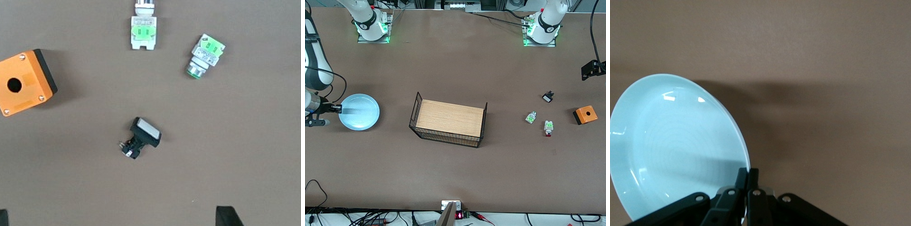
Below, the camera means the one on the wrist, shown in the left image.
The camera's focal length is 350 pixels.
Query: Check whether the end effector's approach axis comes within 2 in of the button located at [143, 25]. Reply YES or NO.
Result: NO
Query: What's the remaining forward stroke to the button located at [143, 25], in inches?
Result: 14 in
